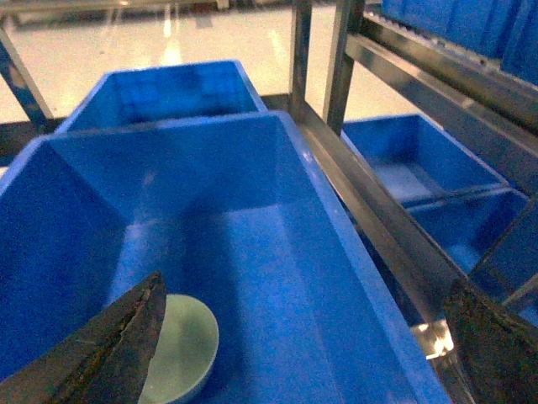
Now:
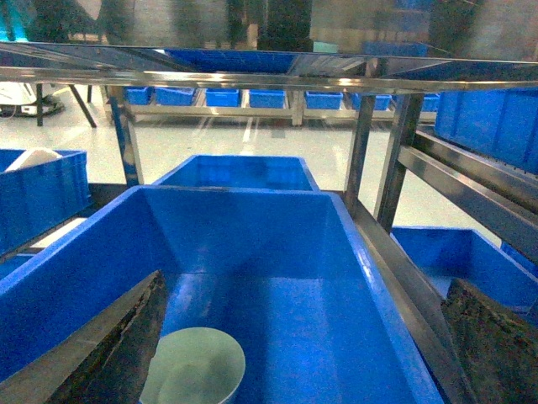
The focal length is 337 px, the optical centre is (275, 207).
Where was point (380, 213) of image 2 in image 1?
[329, 115]
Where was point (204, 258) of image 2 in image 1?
[149, 207]
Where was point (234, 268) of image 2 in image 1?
[186, 211]
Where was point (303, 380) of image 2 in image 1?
[279, 321]
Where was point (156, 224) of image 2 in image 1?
[81, 179]
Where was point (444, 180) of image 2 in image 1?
[398, 76]
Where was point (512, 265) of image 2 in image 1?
[456, 147]
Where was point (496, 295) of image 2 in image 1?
[441, 177]
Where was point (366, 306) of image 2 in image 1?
[340, 262]
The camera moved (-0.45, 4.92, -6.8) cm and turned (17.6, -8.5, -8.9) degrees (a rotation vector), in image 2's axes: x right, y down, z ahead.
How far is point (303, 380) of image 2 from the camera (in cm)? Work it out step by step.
Match in image 1: (279, 321)
Lens distortion: small
Corrected for the turn = (279, 321) rotated by (-17.6, 8.5, 8.9) degrees = (305, 459)
Parallax in y = 459 − 380 = 79 px
Pixels from centre = 459 − 207 = 252 px
Depth = (focal length × move down − pixels from centre × move ahead) / parallax = (337 × 4.92 − 252 × (-6.8)) / 79 = (1658.04 − (-1713.6)) / 79 = 3371.64 / 79 = 42.7 cm
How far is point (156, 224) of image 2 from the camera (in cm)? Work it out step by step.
Match in image 1: (81, 179)
Lens distortion: small
Corrected for the turn = (81, 179) rotated by (-17.6, 8.5, 8.9) degrees = (140, 257)
Parallax in y = 257 − 224 = 33 px
Pixels from centre = 257 − 207 = 50 px
Depth = (focal length × move down − pixels from centre × move ahead) / parallax = (337 × 4.92 − 50 × (-6.8)) / 33 = (1658.04 − (-340)) / 33 = 1998.04 / 33 = 60.5 cm
